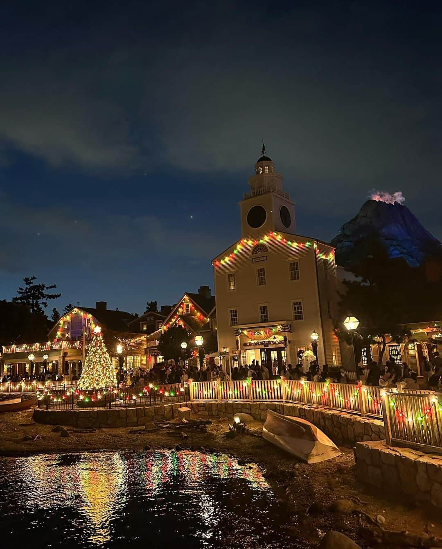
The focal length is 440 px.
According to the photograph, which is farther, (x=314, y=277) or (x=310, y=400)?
(x=314, y=277)

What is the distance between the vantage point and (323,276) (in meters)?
30.8

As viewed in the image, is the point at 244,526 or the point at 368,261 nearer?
the point at 244,526

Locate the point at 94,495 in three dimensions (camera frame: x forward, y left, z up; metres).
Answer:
(10.48, 2.99, -5.22)

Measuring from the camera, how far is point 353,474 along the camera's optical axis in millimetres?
10305

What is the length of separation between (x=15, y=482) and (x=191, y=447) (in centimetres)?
542

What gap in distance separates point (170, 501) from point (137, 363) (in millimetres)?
35753

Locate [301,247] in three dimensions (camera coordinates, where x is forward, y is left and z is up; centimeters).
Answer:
(3067, -559, 184)

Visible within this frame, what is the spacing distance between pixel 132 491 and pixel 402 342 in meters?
20.6

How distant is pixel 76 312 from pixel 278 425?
132ft

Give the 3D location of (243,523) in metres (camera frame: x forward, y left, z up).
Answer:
(8.33, -0.42, -4.66)

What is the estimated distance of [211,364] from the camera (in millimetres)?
34938

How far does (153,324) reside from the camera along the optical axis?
157ft

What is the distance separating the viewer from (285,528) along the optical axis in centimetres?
793

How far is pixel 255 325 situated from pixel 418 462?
23.2 m

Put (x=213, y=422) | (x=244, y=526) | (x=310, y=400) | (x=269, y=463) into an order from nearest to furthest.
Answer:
(x=244, y=526)
(x=269, y=463)
(x=310, y=400)
(x=213, y=422)

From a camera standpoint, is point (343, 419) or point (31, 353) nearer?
point (343, 419)

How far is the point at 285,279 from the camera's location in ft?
102

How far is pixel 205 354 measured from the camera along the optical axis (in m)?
34.5

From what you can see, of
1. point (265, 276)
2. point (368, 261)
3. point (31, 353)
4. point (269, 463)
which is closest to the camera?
point (269, 463)

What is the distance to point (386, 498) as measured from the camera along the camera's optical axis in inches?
337

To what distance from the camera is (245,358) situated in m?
32.2

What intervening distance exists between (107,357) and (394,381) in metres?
15.0
